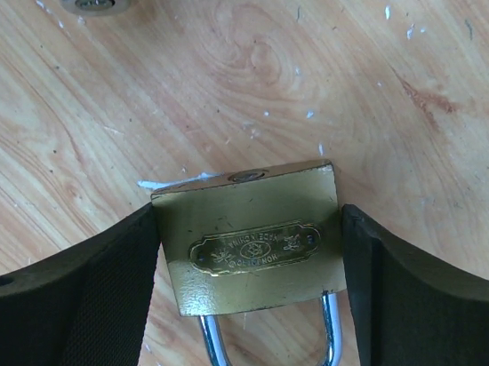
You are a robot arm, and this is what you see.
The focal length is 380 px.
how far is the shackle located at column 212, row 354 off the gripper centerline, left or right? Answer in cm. Around 1.7 cm to the left.
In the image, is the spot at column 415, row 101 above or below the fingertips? The spot at column 415, row 101 appears above the fingertips in the image.
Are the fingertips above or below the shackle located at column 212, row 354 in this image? The fingertips appear above the shackle located at column 212, row 354 in the image.
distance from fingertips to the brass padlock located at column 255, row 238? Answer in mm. 12 mm, roughly.
